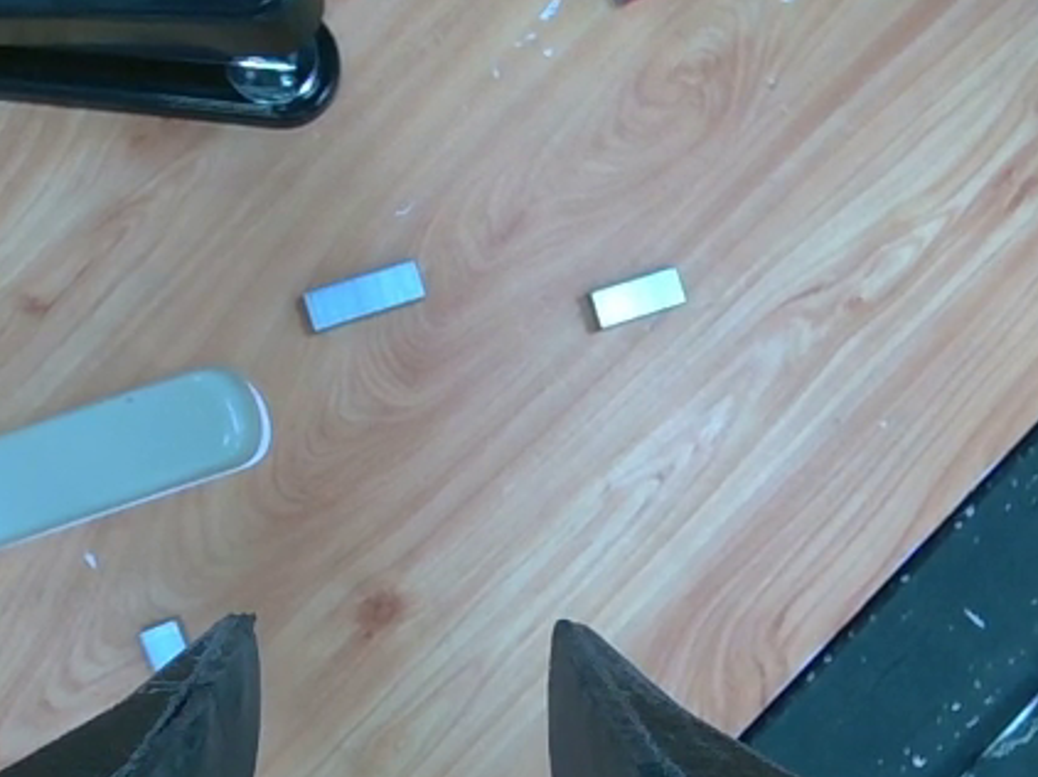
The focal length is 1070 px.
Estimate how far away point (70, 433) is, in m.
0.28
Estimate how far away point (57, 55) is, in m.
0.31
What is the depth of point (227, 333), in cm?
33.0
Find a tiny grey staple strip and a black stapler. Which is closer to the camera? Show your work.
Tiny grey staple strip: pixel (387, 288), depth ≈ 32.8 cm
Black stapler: pixel (126, 15), depth ≈ 26.6 cm
Comparison: 26.6 < 32.8
Answer: black stapler
